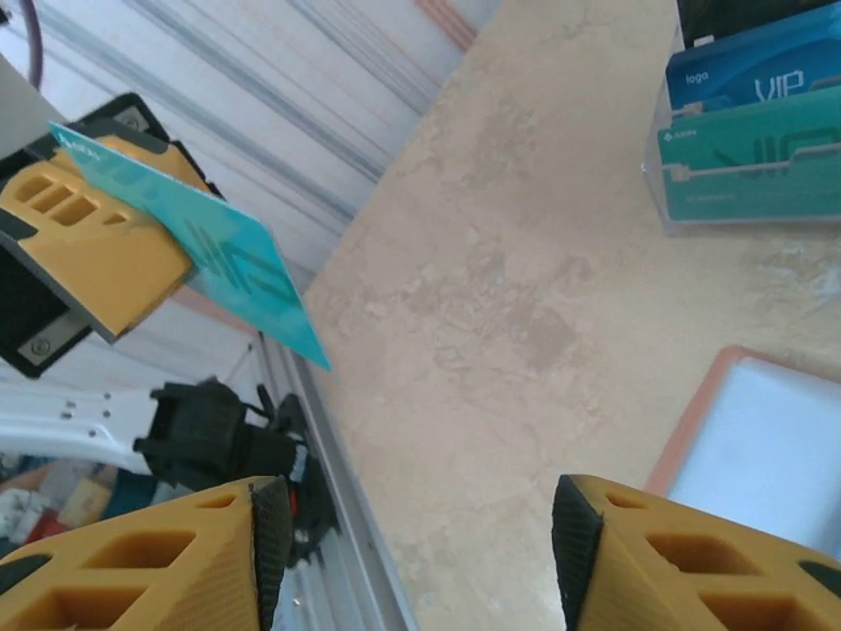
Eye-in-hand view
(1) If the arm was aimed at the teal-green credit card seen at (764, 161) but stopped at the thin teal card seen at (243, 276), on which side of its target did it miss, left or right?
Solution: Left
(2) If an object at the centre and the thin teal card seen at (243, 276) were listed from right to left, would the thin teal card seen at (243, 276) be listed after or before the centre object?
Solution: After
(3) If a radar at the camera scanned the scene, which of the teal-green credit card seen at (764, 161) or the thin teal card seen at (243, 276) would give the shorter echo delay?
Solution: The thin teal card
(4) If both were identical tools, which would look smaller to this wrist camera, the thin teal card seen at (243, 276) or the teal-green credit card seen at (764, 161)?
Solution: The teal-green credit card
